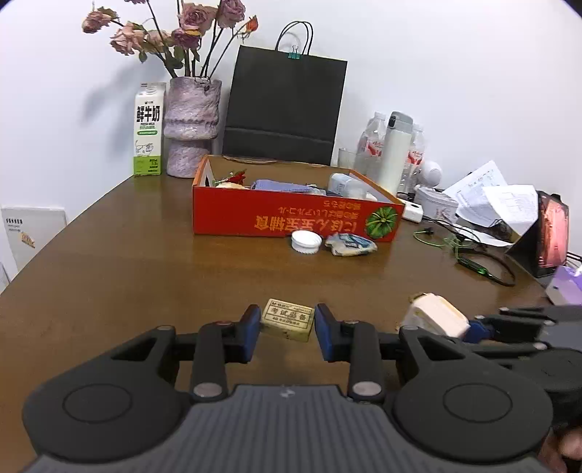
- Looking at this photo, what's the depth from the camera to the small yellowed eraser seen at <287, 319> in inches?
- 5.8 inches
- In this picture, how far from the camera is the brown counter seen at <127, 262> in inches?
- 11.2 inches
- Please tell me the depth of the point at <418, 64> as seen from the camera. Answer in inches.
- 23.6 inches
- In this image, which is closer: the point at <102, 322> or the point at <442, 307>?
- the point at <442, 307>
